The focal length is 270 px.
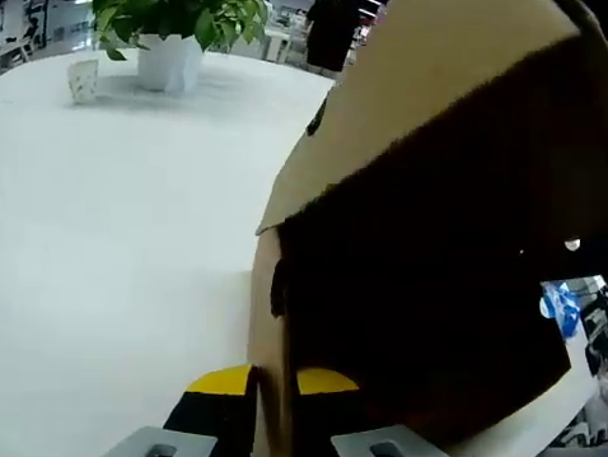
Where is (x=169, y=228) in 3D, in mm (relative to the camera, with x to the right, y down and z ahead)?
(-120, -1, 220)

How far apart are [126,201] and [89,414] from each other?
7.78 inches

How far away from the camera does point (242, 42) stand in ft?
7.952

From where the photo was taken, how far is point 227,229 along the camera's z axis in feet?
0.792

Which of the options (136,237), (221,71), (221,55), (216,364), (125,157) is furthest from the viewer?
(221,55)

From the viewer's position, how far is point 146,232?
0.208 m

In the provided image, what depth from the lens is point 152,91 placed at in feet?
1.439

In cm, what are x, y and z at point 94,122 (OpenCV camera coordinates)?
(-32.6, -17.9, 30.9)

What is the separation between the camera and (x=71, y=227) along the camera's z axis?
180 mm

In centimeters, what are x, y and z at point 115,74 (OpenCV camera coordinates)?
(-48.1, -42.6, 49.4)

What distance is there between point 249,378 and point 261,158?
30.0cm

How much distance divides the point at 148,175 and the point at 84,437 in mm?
262

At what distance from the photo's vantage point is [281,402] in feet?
0.262

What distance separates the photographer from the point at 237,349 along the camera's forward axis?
16.7 cm

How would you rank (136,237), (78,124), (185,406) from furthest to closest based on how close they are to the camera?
(78,124) > (136,237) > (185,406)

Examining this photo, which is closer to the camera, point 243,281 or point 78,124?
point 243,281

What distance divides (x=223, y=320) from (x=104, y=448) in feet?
0.425

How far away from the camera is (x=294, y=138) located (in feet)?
1.394

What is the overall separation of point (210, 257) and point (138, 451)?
0.181 metres

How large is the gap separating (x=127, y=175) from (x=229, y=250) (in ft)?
0.511

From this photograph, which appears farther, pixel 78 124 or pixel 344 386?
pixel 78 124

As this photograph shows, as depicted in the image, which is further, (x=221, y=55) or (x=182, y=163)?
(x=221, y=55)

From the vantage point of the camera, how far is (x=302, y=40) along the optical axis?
2.417m
